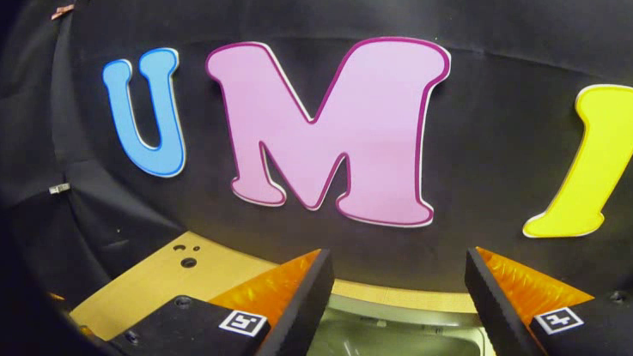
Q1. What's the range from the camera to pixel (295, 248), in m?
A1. 0.572 meters

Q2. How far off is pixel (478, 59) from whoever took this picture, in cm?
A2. 22.7 centimeters

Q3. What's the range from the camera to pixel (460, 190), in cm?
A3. 32.7 centimeters

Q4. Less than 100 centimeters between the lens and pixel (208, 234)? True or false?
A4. true

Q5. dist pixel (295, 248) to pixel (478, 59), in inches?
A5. 20.1 inches

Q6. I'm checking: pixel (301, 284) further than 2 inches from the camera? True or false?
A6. true

